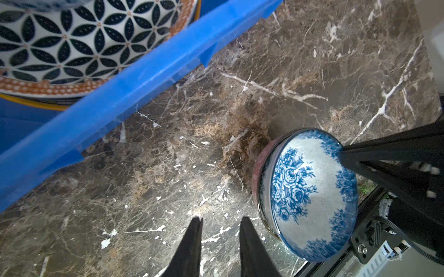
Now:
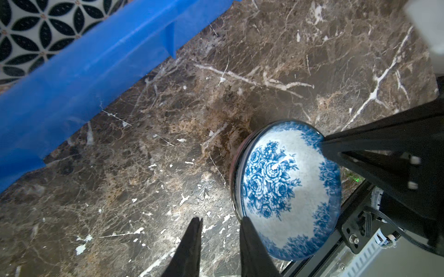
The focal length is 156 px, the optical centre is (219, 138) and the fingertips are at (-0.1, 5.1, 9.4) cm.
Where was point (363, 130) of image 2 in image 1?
[383, 142]
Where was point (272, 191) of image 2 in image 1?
[289, 196]
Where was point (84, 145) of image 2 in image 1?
[117, 142]
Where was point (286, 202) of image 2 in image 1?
[302, 207]
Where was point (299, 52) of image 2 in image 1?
[315, 67]
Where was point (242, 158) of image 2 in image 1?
[270, 161]
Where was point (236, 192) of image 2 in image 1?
[262, 193]
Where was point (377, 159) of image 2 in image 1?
[393, 170]
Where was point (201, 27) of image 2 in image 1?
[230, 40]
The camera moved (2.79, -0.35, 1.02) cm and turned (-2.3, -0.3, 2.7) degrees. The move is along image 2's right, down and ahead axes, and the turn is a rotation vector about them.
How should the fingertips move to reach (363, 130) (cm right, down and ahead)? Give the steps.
Same point in image 1: (383, 142)
Lens distortion: small
With the camera's turn undone = (383, 142) rotated by (2.3, 0.3, -2.7) degrees = (385, 128)
Parallax in x = 385 − 363 = 22 px
Pixels from centre = 385 − 219 = 166 px
Depth = (focal length × move right − pixels from centre × move ahead) ÷ parallax = (156 × 2.79 − 166 × 1.02) ÷ 22 = (435.24 − 169.32) ÷ 22 = 265.92 ÷ 22 = 12.1 cm
Right of the camera = (x − centre x) × depth ÷ focal length = (363 − 219) × 12.1 ÷ 156 = 11.2 cm
Down from the camera = (y − centre y) × depth ÷ focal length = (130 − 138) × 12.1 ÷ 156 = -0.6 cm
Offset = (right, down, depth) − fingertips = (11.2, -0.6, 12.1) − (-0.1, 5.1, 9.4) = (11.3, -5.7, 2.7) cm
Between the fingers? no
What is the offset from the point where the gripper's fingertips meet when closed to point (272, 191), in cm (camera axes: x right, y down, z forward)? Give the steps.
Same point in image 1: (289, 196)
Lens distortion: small
With the camera's turn undone = (289, 196) rotated by (2.3, 0.3, -2.7) degrees = (292, 186)
Parallax in x = 292 − 272 = 20 px
Pixels from centre = 292 − 219 = 73 px
Depth = (focal length × move right − pixels from centre × move ahead) ÷ parallax = (156 × 2.79 − 73 × 1.02) ÷ 20 = (435.24 − 74.46) ÷ 20 = 360.78 ÷ 20 = 18.0 cm
Right of the camera ≈ 6.0 cm
Down from the camera ≈ 5.8 cm
Offset = (right, down, depth) − fingertips = (6.0, 5.8, 18.0) − (-0.1, 5.1, 9.4) = (6.1, 0.7, 8.6) cm
Between the fingers? no
